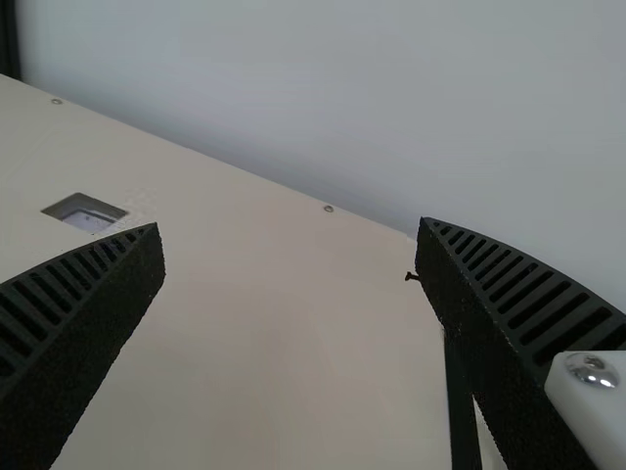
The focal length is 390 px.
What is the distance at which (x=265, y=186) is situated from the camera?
56.3 centimetres

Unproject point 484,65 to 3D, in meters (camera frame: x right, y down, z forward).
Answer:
(0.219, -0.217, 0.489)

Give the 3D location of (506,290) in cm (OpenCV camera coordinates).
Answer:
(4.3, 1.2, 8.5)

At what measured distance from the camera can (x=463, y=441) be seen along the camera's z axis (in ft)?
0.981

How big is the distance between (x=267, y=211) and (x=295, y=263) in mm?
104

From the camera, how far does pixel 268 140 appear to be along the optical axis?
0.603m

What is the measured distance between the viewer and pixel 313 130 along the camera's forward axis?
58.1 cm

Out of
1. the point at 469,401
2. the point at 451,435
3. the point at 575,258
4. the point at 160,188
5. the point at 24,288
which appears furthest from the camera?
the point at 575,258

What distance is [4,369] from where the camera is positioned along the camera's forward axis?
0.212 feet

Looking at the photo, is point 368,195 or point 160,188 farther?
point 368,195

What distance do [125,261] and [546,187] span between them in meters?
0.586

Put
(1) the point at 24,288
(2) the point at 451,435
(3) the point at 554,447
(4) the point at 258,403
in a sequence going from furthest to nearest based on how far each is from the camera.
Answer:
(2) the point at 451,435 → (4) the point at 258,403 → (1) the point at 24,288 → (3) the point at 554,447

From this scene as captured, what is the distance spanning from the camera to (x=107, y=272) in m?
0.093

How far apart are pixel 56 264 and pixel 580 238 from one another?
2.141ft

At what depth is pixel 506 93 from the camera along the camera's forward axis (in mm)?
498

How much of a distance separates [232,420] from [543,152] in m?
0.511

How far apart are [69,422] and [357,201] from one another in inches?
21.82

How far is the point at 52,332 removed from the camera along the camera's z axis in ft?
0.240

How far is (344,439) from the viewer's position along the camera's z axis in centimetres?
27.2

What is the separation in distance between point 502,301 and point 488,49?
1.648 ft

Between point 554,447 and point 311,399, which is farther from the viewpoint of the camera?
point 311,399

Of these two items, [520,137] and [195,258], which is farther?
[520,137]

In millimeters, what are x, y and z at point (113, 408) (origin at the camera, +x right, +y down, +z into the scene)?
(-128, 111, 243)
